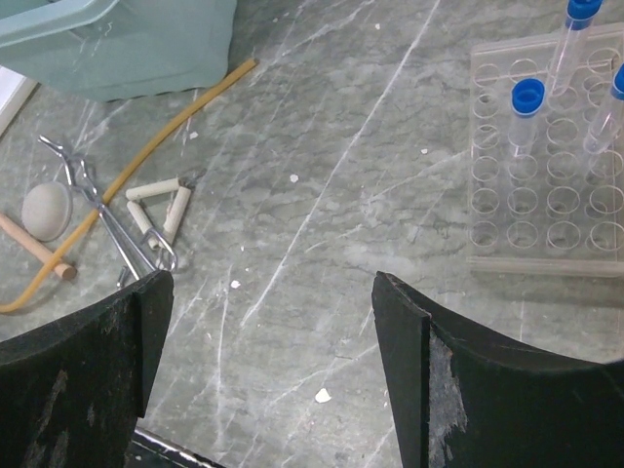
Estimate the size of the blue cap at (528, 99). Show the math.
Real size ≈ 1.6 cm
Edge pixels: (528, 78), (528, 115)
Size in pixels = 115 − 78 = 37 px
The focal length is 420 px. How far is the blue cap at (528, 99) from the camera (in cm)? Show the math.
Distance from the camera = focal length × real size / size in pixels = 420 × 1.6 / 37 = 18.2 cm
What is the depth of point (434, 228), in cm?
27.7
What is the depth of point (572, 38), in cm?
20.9
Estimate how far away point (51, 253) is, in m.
0.431
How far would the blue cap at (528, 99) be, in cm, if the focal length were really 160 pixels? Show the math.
Distance from the camera = focal length × real size / size in pixels = 160 × 1.6 / 37 = 6.9 cm
